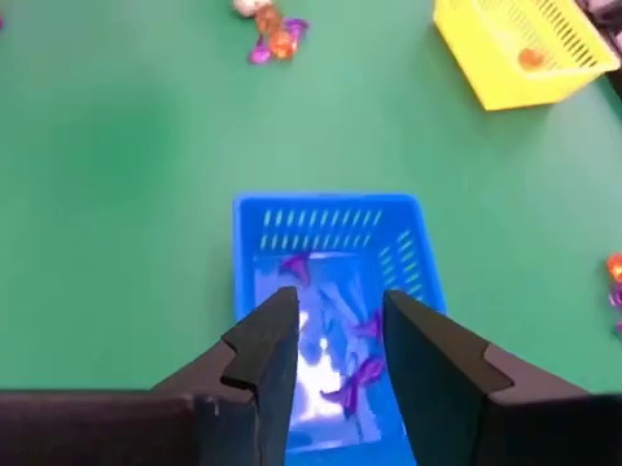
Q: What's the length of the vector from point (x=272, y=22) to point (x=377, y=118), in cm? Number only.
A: 12.5
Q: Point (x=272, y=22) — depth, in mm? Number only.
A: 366
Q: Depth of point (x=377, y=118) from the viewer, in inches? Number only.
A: 14.2
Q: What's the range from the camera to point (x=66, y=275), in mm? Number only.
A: 252
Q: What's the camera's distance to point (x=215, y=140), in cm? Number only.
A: 31.6
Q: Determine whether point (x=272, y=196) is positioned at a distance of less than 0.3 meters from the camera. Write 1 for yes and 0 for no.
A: 1
